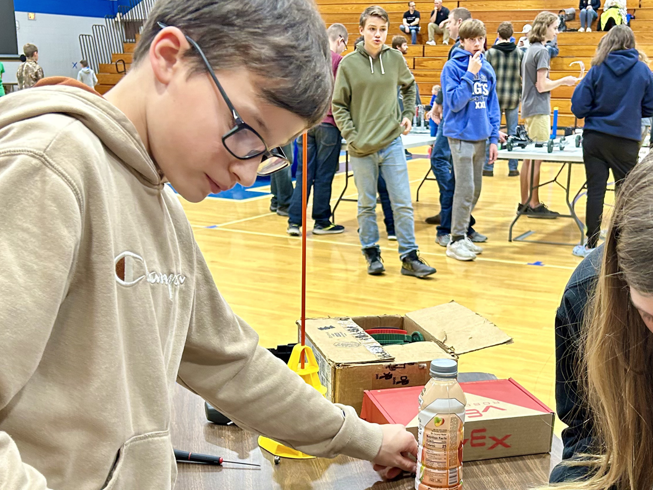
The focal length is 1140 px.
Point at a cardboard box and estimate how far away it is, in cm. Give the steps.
Position in the image: (392, 362)
Edges: (318, 364), (497, 328)
Span in pixels = √((497 − 318)² + (364 − 328)²) = 183 px
Actual span ≈ 30.4 cm
Distance = focal length × actual span / span in pixels = 1140 × 30.4 / 183 = 189.4 cm
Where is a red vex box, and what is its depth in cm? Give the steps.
Position in the image: (485, 417)
Edges: (363, 402), (551, 426)
Span in pixels = √((551 − 363)² + (426 − 402)²) = 190 px
Actual span ≈ 28.3 cm
Distance = focal length × actual span / span in pixels = 1140 × 28.3 / 190 = 169.8 cm
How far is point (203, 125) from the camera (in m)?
1.16
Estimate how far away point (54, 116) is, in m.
1.10
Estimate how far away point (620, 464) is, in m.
1.44
